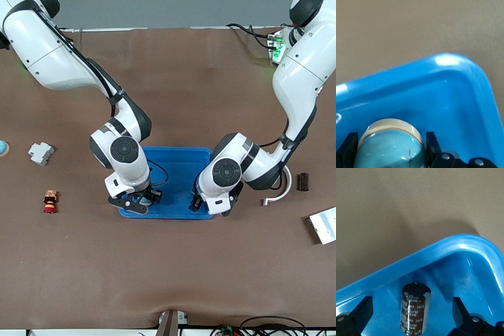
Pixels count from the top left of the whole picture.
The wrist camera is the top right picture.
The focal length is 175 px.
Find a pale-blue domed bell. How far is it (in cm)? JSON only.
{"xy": [390, 149], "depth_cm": 12.3}
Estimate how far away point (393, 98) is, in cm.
18.3
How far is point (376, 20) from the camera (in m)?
0.183
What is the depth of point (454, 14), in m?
0.176
